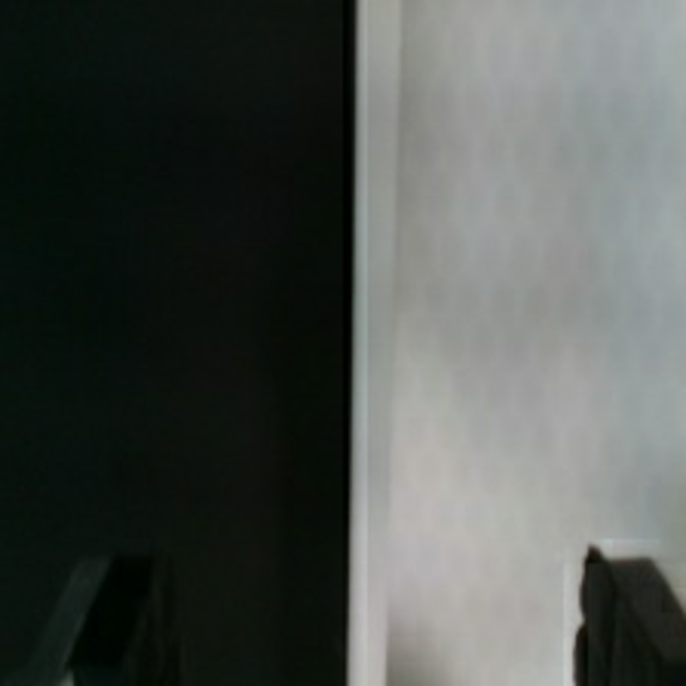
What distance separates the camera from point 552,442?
0.346 feet

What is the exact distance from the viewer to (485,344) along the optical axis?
104 mm

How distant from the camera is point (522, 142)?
0.097 metres

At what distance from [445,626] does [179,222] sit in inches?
3.18

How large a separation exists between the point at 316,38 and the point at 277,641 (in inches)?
3.23

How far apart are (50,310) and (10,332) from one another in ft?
0.037

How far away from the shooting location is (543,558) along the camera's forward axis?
109 millimetres

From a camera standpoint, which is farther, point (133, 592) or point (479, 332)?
point (479, 332)

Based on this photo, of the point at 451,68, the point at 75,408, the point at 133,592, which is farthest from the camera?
the point at 75,408

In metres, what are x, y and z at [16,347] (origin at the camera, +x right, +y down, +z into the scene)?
(-0.080, 0.001, 0.118)

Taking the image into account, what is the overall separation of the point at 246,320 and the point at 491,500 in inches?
2.36

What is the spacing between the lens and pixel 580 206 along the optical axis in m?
0.098

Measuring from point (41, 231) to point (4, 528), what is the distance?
0.155 feet

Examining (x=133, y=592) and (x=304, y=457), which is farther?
(x=304, y=457)

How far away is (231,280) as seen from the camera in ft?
0.358

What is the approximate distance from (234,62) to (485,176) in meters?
0.054

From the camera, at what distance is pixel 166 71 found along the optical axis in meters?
0.104

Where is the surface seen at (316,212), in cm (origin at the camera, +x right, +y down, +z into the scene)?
(-0.7, -1.5, 10.5)

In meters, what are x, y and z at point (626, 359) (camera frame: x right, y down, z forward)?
(0.058, 0.003, 0.101)

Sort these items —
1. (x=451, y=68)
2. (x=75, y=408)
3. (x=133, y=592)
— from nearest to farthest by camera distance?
(x=133, y=592)
(x=451, y=68)
(x=75, y=408)

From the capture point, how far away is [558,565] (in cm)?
10.9

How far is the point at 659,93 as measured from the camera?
0.306 ft
